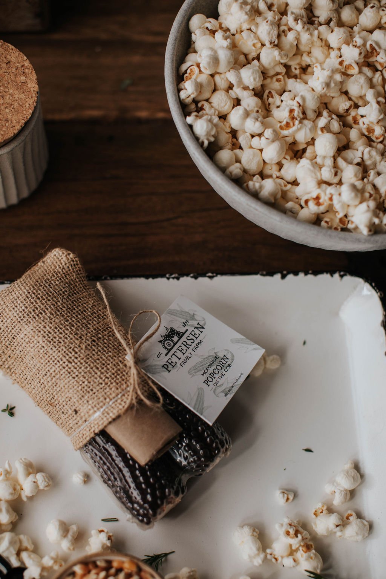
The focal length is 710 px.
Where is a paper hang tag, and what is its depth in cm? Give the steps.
Position in the image: (198, 358)
Edges: (161, 323), (235, 392)
Size in the image = √((235 - 161)² + (392 - 323)²) = 101 px
Physical size ≈ 6.8 cm
Depth = focal length · physical size / size in the image = 710 · 6.8 / 101 = 47.8 cm
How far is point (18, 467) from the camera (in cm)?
47.2
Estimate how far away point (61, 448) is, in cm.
48.7
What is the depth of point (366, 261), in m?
0.581
